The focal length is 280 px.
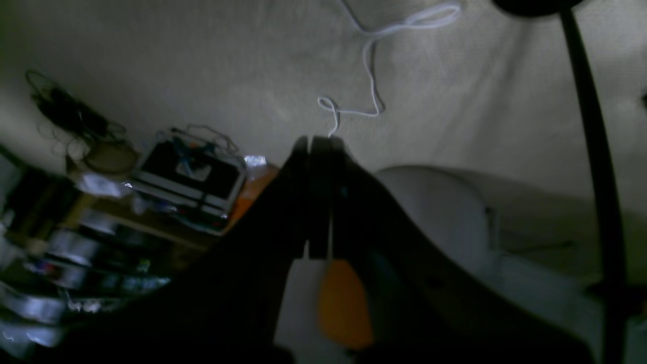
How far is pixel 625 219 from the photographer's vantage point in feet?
3.447

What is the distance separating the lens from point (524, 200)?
1.129 meters

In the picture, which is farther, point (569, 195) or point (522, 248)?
point (522, 248)

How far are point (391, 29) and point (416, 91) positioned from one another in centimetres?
19.9

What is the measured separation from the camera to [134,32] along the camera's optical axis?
86.5 centimetres

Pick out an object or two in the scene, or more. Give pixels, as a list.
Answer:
- white cable (373, 88)

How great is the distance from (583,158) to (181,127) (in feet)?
5.214

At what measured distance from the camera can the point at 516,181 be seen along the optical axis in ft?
3.370

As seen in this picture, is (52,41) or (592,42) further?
(52,41)

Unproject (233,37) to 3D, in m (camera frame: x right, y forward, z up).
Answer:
(-0.256, 0.783, 0.412)

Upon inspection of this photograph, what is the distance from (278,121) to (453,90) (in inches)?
24.82

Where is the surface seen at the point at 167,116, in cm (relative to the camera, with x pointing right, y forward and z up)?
(-73.0, 128.3, 30.6)

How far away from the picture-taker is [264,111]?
1060 mm

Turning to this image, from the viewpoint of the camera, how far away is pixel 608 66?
58.7cm

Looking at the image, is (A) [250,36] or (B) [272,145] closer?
(A) [250,36]

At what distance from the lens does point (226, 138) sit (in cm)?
132.3

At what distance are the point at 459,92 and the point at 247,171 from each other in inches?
43.48

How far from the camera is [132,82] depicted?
1.112m
